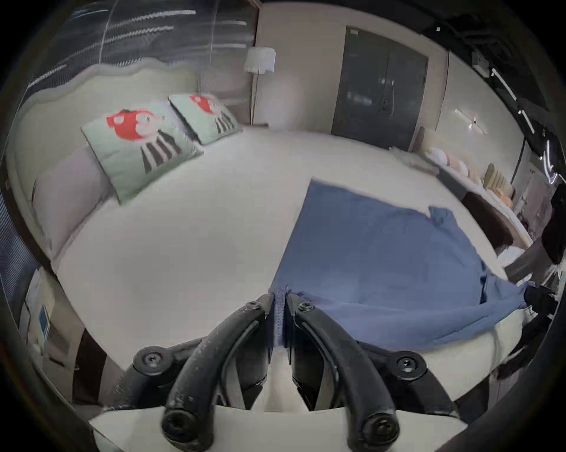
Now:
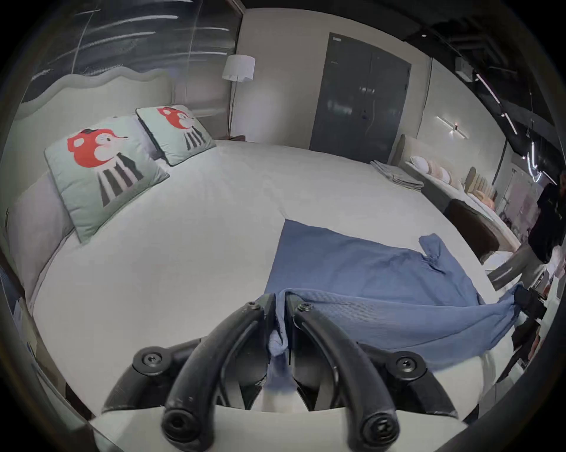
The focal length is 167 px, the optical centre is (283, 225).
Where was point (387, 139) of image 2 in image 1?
[406, 130]
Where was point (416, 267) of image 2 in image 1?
[425, 232]
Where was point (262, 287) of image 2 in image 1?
[293, 226]
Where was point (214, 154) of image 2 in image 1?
[243, 137]
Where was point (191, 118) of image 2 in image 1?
[220, 105]
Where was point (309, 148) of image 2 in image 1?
[331, 134]
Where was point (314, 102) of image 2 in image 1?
[335, 92]
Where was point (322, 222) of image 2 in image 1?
[343, 188]
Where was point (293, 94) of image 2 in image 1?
[313, 84]
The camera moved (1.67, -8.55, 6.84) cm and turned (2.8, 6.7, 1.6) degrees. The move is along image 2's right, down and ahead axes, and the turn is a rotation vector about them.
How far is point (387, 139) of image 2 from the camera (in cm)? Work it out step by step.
In image 1: (406, 130)
Lens distortion: too large to triangulate
Depth by eye ~ 226.7 cm
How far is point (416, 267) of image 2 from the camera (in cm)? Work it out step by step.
In image 1: (425, 232)
Lens distortion: too large to triangulate
Depth by eye ~ 33.1 cm
